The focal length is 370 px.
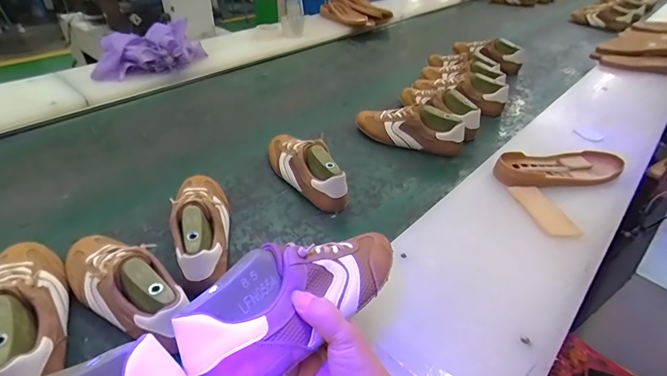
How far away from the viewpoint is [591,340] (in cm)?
75.3

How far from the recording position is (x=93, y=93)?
988 mm

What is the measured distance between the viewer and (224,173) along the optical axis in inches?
31.71

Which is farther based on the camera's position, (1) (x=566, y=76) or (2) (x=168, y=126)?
(1) (x=566, y=76)

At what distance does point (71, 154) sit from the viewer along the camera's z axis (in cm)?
82.3

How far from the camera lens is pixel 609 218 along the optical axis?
0.653 meters

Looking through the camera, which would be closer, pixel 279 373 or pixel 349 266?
pixel 279 373

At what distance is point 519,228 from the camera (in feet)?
1.970

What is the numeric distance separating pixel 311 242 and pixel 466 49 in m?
1.143

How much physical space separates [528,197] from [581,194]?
0.113 meters

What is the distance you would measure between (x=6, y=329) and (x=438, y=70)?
1.231 m

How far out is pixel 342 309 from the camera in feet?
1.140

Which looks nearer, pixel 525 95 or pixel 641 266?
pixel 641 266

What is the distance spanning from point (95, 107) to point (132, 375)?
91.2 cm

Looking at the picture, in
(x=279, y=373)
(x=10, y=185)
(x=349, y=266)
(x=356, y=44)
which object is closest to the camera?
(x=279, y=373)

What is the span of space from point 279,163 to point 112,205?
32.7cm

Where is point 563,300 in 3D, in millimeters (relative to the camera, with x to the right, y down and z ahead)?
(302, 148, 488)

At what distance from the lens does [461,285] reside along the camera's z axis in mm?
505

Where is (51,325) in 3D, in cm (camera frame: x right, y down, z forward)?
(-34.2, 16.6, 44.6)

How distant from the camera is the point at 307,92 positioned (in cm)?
128.8

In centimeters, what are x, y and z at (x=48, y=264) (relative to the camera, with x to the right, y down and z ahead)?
(-41.7, 11.2, 53.8)

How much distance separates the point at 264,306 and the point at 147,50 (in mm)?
1017

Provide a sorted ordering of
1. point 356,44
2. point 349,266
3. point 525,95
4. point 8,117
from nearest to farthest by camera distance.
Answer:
point 349,266, point 8,117, point 525,95, point 356,44
